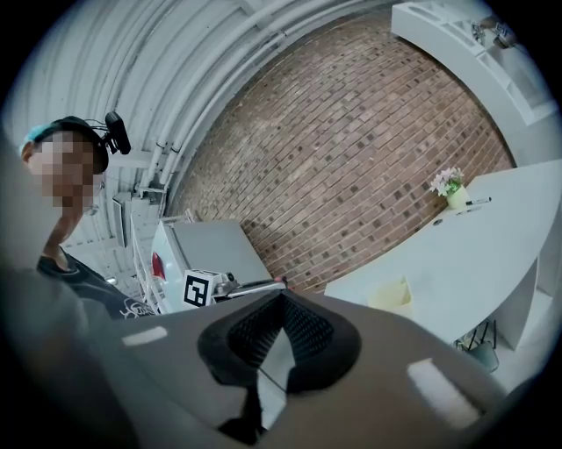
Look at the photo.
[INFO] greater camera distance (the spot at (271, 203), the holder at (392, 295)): The spot at (271, 203).
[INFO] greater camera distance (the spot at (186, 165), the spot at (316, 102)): The spot at (186, 165).
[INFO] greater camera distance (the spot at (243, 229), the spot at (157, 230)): The spot at (243, 229).
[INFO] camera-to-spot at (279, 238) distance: 931 millimetres.
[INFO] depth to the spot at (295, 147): 797 millimetres.
